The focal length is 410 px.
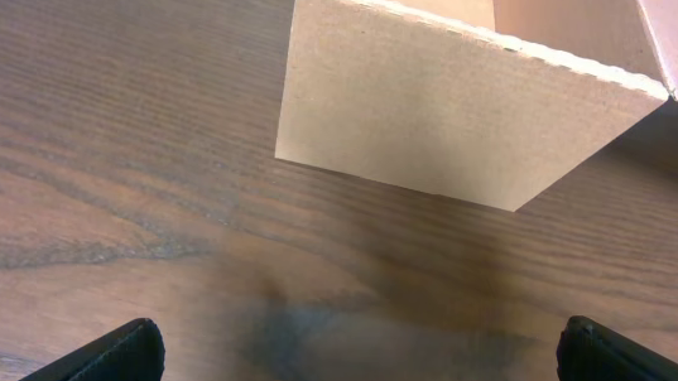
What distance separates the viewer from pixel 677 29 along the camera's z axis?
0.158 m

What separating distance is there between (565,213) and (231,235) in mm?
182

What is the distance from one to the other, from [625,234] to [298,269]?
0.191 metres

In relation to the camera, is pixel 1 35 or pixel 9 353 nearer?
pixel 9 353

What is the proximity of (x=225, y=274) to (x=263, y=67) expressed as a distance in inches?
4.74

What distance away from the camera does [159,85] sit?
0.708ft

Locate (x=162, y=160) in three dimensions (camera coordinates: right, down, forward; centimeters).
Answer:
(-8.3, -1.4, 19.6)

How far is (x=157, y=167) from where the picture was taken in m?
0.194

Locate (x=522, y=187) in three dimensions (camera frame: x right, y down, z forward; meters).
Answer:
(0.090, -0.001, 0.198)

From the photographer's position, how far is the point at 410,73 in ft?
0.471

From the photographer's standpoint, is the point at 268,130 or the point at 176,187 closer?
the point at 176,187

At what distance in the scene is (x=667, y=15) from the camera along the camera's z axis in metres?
0.162

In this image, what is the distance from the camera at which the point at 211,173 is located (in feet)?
0.650

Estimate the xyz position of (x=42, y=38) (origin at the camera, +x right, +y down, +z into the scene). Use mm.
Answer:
(-151, -77, 215)

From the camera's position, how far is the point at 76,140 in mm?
193

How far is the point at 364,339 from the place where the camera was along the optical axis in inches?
6.88

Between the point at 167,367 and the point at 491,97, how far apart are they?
158 millimetres

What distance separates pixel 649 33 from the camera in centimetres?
15.4

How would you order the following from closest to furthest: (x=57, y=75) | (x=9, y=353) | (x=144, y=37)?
1. (x=9, y=353)
2. (x=57, y=75)
3. (x=144, y=37)

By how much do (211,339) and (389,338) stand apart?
0.074 meters

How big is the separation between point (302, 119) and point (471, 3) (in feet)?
0.655

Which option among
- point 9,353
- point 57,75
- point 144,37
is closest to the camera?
point 9,353

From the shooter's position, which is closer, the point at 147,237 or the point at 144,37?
the point at 147,237
